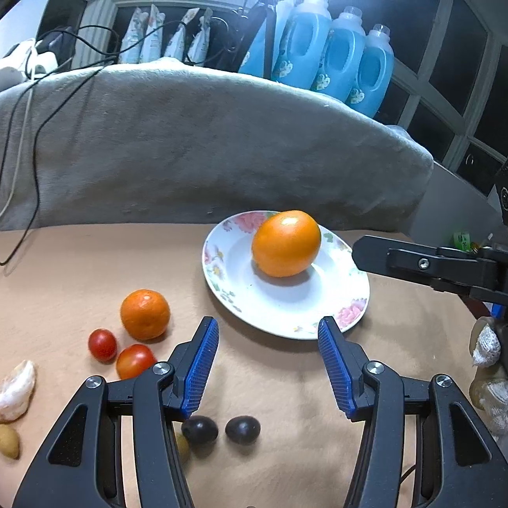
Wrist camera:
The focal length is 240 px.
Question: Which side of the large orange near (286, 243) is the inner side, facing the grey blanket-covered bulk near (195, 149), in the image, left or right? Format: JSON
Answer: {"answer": "left"}

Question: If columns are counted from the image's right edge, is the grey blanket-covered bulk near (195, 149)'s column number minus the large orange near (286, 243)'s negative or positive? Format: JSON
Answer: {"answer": "positive"}

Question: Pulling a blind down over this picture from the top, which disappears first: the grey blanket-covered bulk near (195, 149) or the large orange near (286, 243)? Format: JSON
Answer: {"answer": "the grey blanket-covered bulk"}

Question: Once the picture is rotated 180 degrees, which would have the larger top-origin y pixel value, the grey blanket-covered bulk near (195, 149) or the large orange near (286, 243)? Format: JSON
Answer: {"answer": "the grey blanket-covered bulk"}

